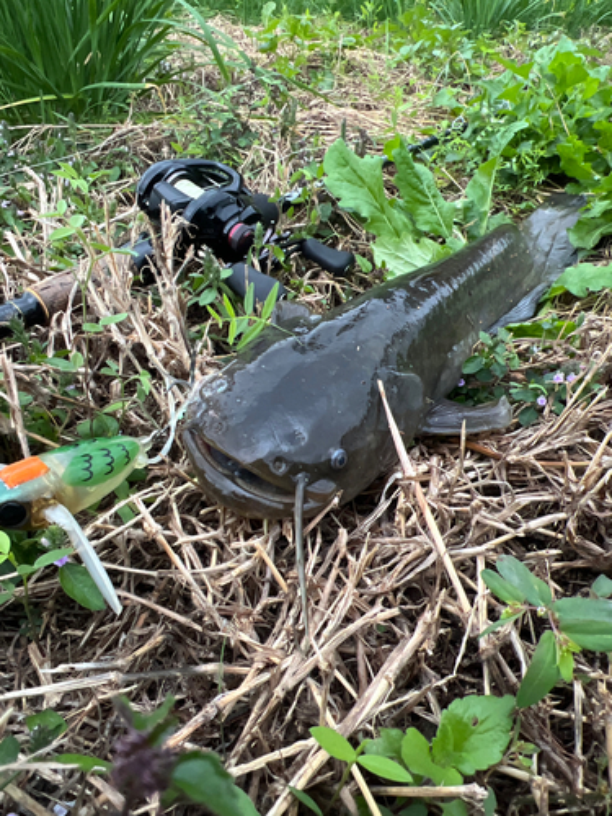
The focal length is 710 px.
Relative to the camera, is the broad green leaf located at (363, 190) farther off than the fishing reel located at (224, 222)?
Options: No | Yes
Yes
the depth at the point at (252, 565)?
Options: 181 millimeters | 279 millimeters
279 millimeters
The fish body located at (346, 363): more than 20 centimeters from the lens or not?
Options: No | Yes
Yes
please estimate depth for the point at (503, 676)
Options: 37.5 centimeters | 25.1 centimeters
25.1 centimeters
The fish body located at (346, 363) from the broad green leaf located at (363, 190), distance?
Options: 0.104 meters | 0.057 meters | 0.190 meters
0.190 meters
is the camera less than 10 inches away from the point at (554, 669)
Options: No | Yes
Yes
